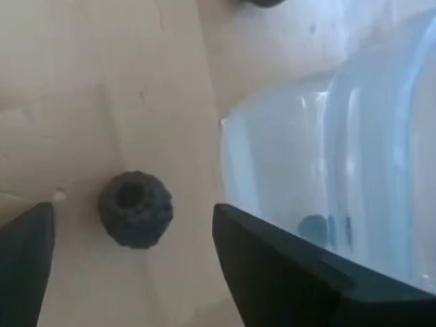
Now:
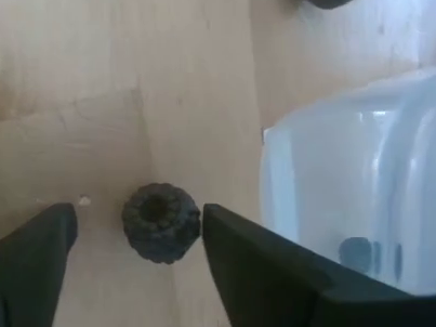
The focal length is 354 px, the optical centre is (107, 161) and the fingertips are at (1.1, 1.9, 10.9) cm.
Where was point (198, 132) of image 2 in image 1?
[158, 123]
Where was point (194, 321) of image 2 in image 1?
[173, 307]
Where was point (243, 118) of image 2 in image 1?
[200, 109]
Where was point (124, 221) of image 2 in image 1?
[100, 211]
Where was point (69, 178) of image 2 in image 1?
[42, 171]
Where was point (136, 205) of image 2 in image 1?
[111, 194]
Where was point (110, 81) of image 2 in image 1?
[75, 78]
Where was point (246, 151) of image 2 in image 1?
[202, 139]
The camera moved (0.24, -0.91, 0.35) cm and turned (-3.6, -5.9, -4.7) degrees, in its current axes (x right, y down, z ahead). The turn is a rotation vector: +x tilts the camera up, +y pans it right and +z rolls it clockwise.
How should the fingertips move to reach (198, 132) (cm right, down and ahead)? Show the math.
In image 1: (158, 123)
Lens distortion: small
With the camera's turn undone = (158, 123) rotated by (3.6, 5.9, 4.7) degrees = (200, 105)
Parallax in y = 105 − 132 = -27 px
Pixels from centre = 105 − 161 = -56 px
Depth = (focal length × move down − pixels from centre × move ahead) ÷ parallax = (354 × (-0.91) − (-56) × 0.35) ÷ (-27) = (-322.14 − (-19.6)) ÷ (-27) = -302.54 ÷ (-27) = 11.2 cm
Right of the camera = (x − centre x) × depth ÷ focal length = (198 − 107) × 11.2 ÷ 354 = 2.9 cm
Down from the camera = (y − centre y) × depth ÷ focal length = (132 − 161) × 11.2 ÷ 354 = -0.9 cm
Offset = (right, down, depth) − fingertips = (2.9, -0.9, 11.2) − (1.1, 1.9, 10.9) = (1.8, -2.8, 0.3) cm
Between the fingers? no
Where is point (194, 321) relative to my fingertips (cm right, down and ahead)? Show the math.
In image 1: (173, 307)
Lens distortion: small
With the camera's turn undone = (173, 307) rotated by (3.6, 5.9, 4.7) degrees = (198, 291)
Parallax in y = 291 − 321 = -30 px
Pixels from centre = 291 − 161 = 130 px
Depth = (focal length × move down − pixels from centre × move ahead) ÷ parallax = (354 × (-0.91) − 130 × 0.35) ÷ (-30) = (-322.14 − 45.5) ÷ (-30) = -367.64 ÷ (-30) = 12.3 cm
Right of the camera = (x − centre x) × depth ÷ focal length = (194 − 107) × 12.3 ÷ 354 = 3.0 cm
Down from the camera = (y − centre y) × depth ÷ focal length = (321 − 161) × 12.3 ÷ 354 = 5.6 cm
Offset = (right, down, depth) − fingertips = (3.0, 5.6, 12.3) − (1.1, 1.9, 10.9) = (1.9, 3.7, 1.4) cm
Between the fingers? no
